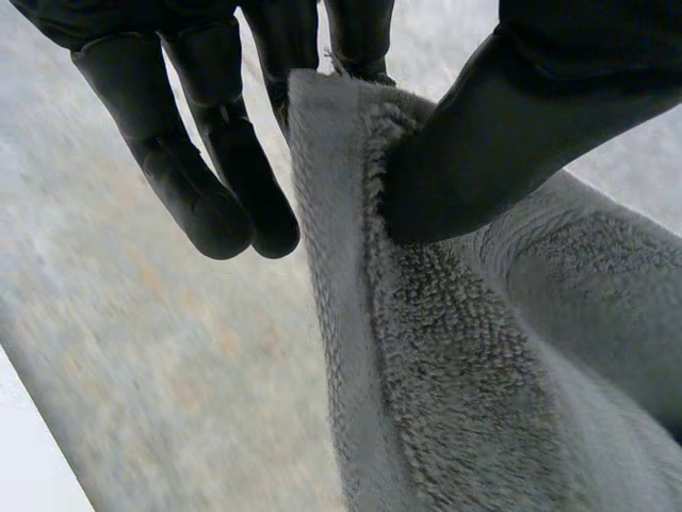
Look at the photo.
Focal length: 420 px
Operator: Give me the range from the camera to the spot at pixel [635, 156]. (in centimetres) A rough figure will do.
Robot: The depth is 77 centimetres.
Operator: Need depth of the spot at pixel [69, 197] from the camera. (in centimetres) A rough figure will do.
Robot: I'd say 67 centimetres.
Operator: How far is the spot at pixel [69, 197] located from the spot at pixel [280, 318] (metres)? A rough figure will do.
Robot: About 0.39 metres, straight-line.
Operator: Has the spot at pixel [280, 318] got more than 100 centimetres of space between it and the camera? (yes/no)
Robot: no
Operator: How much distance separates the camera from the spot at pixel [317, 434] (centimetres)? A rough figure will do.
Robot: Its depth is about 61 centimetres.
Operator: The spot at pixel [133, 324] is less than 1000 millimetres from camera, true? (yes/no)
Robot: yes
